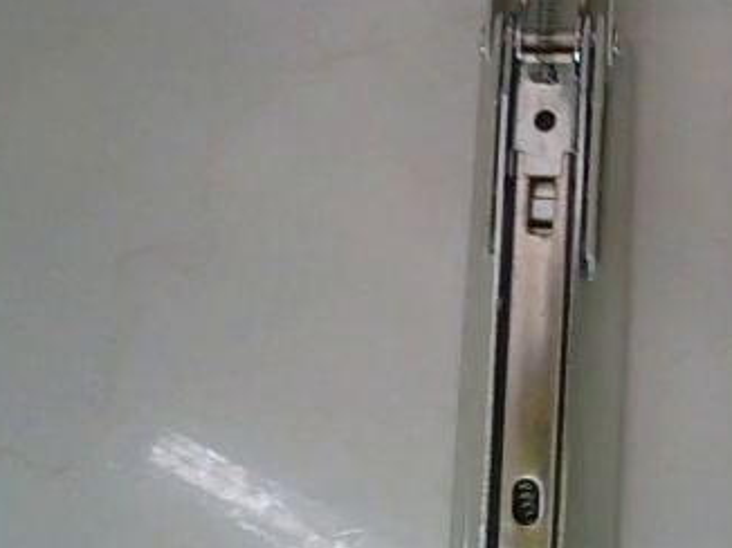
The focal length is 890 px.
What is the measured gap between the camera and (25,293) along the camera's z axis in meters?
0.226

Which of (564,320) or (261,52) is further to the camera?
(261,52)

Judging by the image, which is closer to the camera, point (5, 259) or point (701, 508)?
point (701, 508)

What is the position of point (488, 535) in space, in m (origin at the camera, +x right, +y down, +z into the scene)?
(0.023, 0.049, 0.163)

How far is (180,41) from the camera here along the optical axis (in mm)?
212

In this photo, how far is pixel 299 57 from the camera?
203mm

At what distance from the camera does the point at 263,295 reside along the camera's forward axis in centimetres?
20.7

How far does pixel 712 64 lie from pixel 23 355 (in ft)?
0.573

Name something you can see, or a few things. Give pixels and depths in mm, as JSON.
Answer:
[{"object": "table", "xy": [95, 209], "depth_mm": 220}, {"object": "grey stapler", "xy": [533, 254], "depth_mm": 161}]

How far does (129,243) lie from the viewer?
0.217 m

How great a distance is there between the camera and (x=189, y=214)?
212mm

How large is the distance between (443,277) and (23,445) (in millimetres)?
114

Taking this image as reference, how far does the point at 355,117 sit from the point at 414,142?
0.015m

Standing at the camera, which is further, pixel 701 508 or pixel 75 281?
pixel 75 281

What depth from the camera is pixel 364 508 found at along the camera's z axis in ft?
0.656

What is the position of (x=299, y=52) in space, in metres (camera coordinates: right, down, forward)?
(-0.014, -0.050, 0.203)

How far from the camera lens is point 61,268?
0.732 ft

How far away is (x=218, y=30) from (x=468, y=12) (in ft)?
0.192
